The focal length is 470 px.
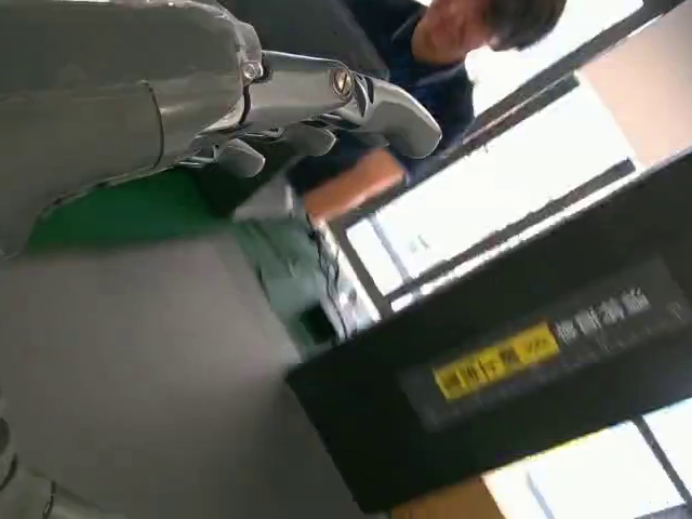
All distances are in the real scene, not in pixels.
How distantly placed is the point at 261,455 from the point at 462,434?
17.0cm

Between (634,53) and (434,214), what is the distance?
5.377 ft

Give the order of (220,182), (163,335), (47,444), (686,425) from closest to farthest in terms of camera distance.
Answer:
1. (47,444)
2. (163,335)
3. (220,182)
4. (686,425)

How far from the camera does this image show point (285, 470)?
37.0 cm

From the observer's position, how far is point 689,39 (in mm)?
3016

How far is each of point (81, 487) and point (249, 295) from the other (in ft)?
0.90

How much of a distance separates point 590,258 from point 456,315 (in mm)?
109

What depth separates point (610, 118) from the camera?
123.70 inches

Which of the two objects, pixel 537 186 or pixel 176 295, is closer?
pixel 176 295

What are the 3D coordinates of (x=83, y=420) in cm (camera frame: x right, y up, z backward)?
(-14.0, -8.6, -23.7)

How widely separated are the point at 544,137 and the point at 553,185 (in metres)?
0.33

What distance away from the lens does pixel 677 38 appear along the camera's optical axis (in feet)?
9.95

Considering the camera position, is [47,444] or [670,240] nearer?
[47,444]

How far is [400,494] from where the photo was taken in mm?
419

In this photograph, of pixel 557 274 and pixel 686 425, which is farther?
pixel 686 425

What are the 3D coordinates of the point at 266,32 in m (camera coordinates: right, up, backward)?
(-0.083, 0.236, -0.478)

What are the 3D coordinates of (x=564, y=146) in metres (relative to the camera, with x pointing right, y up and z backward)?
(1.483, 0.769, -3.221)

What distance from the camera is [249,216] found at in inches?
23.95

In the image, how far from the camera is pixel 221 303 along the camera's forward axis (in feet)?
1.39

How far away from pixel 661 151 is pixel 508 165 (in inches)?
36.30

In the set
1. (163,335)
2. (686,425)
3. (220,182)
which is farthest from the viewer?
(686,425)

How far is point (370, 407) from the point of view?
42.0 cm

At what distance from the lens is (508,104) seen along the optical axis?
10.793 ft
